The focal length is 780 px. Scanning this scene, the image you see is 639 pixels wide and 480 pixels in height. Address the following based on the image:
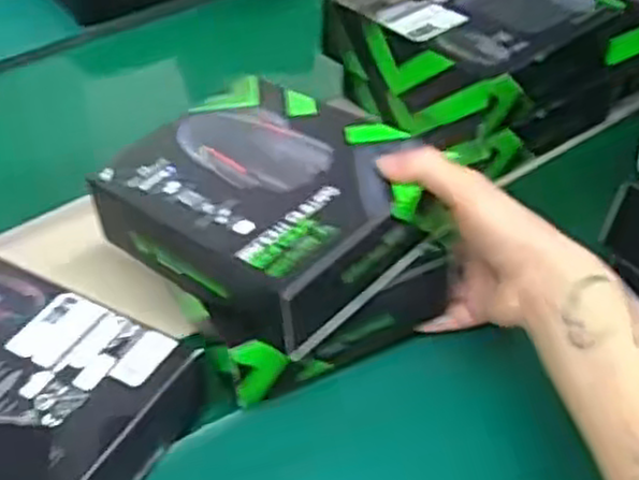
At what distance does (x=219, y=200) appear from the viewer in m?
0.481

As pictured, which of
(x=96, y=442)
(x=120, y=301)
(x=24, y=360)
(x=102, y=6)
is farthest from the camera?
(x=102, y=6)

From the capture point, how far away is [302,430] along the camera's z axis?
52.2 centimetres

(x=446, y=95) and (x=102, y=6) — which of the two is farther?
(x=102, y=6)

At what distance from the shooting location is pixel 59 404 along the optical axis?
430 mm

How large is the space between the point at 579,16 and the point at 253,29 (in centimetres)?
42.9

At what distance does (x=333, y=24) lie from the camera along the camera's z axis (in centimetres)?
69.2

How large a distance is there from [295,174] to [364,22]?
221 mm

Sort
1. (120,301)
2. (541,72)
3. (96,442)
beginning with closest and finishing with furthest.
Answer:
(96,442)
(120,301)
(541,72)

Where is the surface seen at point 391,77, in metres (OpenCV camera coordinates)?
(0.055, -0.130, 0.675)

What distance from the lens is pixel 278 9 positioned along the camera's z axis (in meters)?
0.978

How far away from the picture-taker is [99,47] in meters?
0.931

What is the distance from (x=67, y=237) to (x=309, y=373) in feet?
0.738

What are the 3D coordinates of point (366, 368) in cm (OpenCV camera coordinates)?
(3.1, 9.0, 54.3)

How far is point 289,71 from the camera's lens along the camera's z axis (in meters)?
0.996

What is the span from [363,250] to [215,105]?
178 mm

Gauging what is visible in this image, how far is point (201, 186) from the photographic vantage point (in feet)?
1.616

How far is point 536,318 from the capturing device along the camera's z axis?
457 millimetres

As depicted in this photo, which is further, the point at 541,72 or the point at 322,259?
the point at 541,72

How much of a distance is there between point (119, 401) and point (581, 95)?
46.7 centimetres

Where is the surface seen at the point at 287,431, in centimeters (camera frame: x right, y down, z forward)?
(-2.2, 13.0, 51.9)

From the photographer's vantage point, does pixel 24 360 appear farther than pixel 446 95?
No
